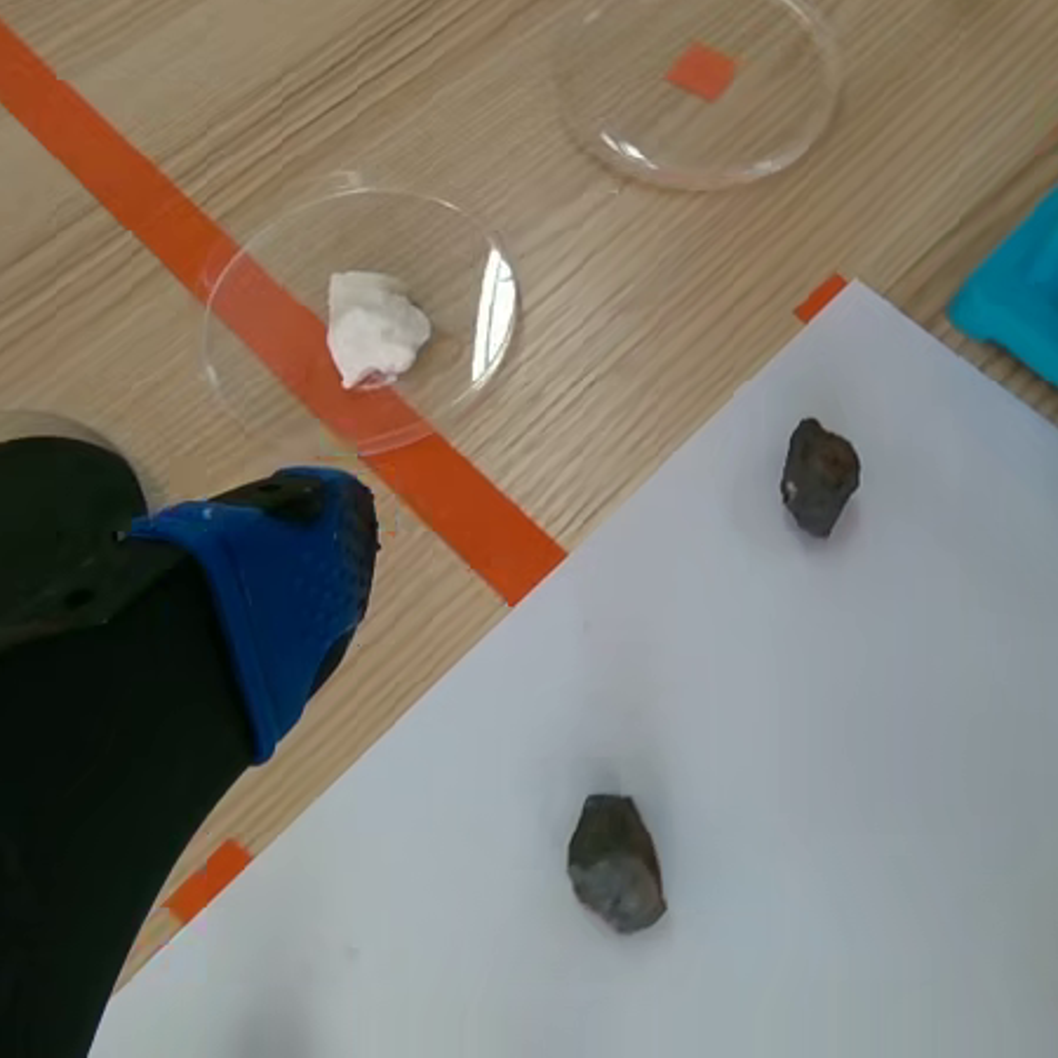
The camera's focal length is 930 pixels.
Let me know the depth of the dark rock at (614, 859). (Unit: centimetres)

19 centimetres.

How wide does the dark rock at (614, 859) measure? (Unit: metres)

0.02 metres.

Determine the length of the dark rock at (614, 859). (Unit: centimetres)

3 centimetres.

